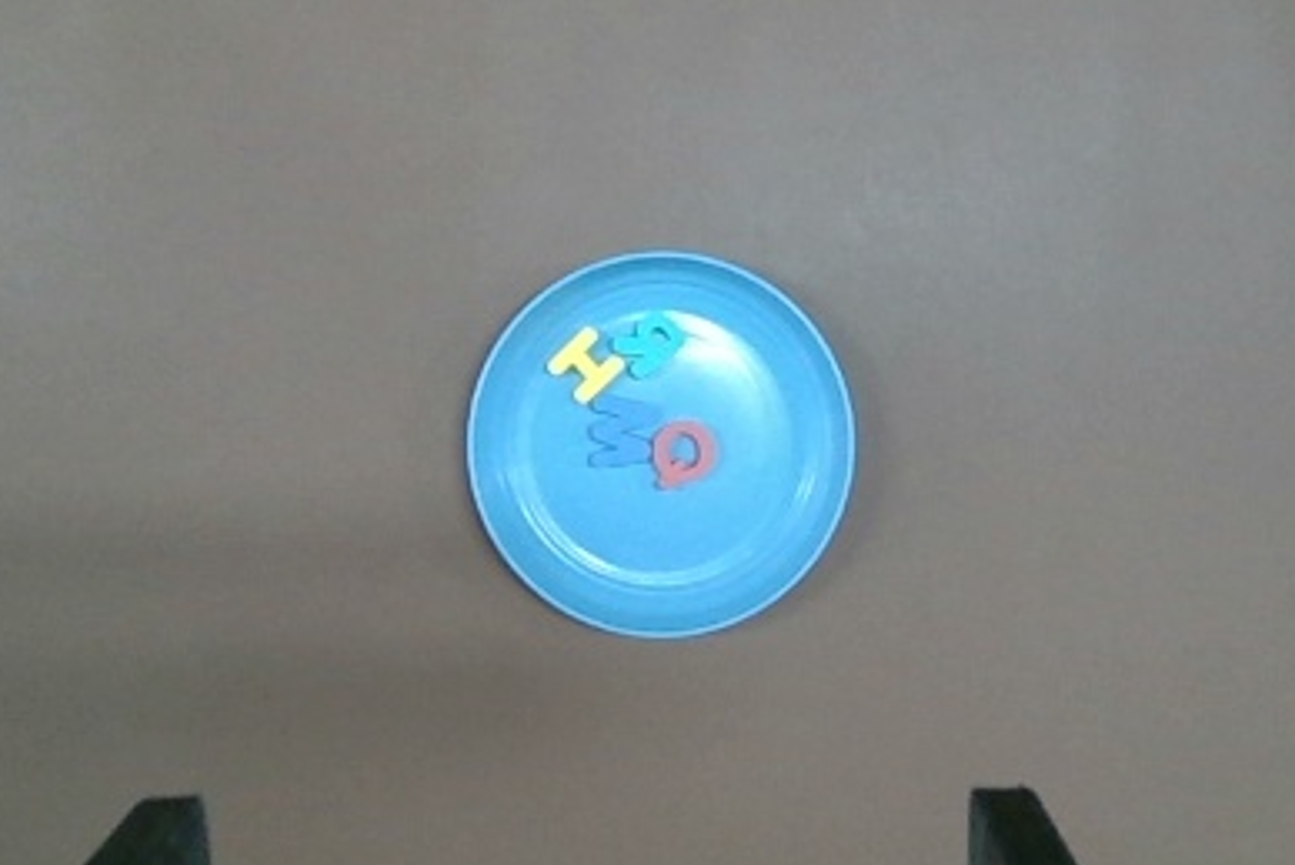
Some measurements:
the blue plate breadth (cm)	20
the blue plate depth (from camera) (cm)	68
